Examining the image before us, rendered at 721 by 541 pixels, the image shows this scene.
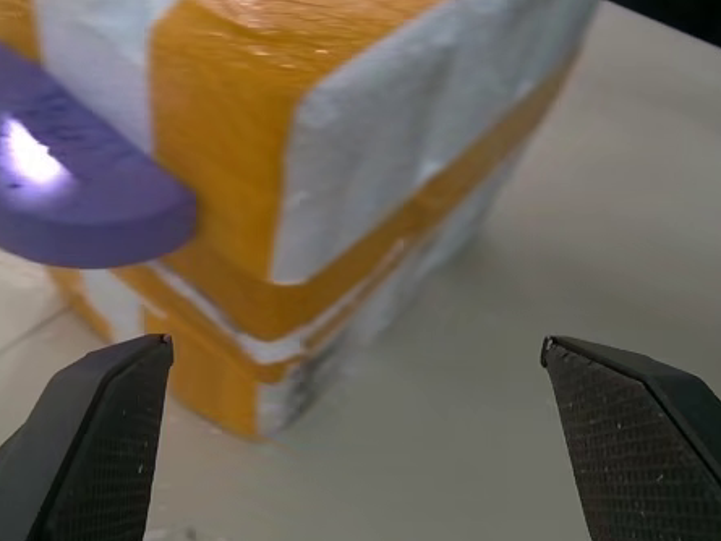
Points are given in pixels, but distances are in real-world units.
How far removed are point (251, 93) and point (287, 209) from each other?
3.5 cm

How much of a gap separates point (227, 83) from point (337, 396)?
0.662 feet

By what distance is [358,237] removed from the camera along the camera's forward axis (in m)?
0.231

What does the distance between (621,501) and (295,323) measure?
0.520 ft

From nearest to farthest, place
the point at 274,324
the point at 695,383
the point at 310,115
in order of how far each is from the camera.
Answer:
1. the point at 695,383
2. the point at 310,115
3. the point at 274,324

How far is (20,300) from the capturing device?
339 millimetres

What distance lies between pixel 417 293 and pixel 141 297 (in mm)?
171

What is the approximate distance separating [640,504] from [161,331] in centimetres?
22.6

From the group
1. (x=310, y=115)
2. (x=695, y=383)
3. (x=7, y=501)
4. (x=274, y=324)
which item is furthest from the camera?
(x=274, y=324)

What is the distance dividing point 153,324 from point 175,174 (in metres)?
0.101

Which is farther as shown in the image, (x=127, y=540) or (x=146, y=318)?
(x=146, y=318)

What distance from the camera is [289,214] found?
18.1cm

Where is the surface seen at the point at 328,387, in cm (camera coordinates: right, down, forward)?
(-1.7, 6.1, 32.7)

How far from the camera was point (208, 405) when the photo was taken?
29.3 centimetres

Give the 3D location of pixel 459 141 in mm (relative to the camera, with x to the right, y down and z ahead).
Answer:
(38, -51, 260)

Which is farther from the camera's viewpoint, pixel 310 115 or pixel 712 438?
pixel 310 115

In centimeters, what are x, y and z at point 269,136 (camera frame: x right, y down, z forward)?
(-2.3, -3.4, 16.2)

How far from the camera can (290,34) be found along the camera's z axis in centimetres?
16.4

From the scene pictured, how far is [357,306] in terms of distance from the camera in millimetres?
286

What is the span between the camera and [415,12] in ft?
0.609

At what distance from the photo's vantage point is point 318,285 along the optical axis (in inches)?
8.89

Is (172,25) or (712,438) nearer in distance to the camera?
(712,438)

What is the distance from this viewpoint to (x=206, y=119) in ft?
0.558
